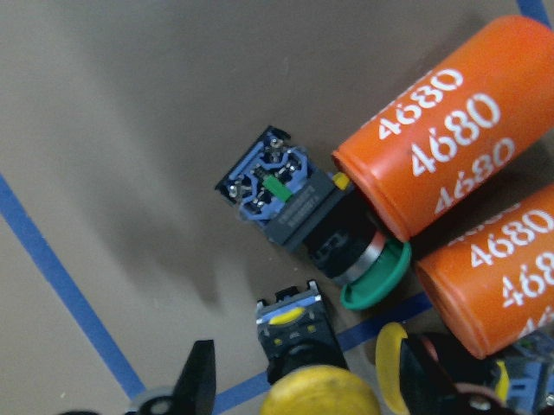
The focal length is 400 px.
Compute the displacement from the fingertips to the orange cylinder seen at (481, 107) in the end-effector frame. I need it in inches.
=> Right by 2.2 inches, up by 3.7 inches, back by 0.7 inches
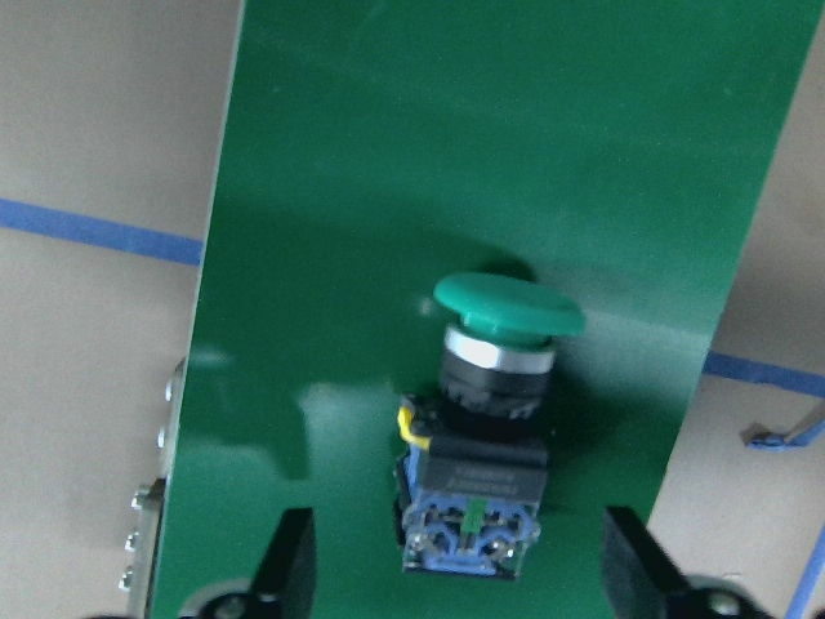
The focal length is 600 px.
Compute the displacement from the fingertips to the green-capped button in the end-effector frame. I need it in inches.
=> Right by 0.4 inches, up by 2.3 inches, back by 0.1 inches
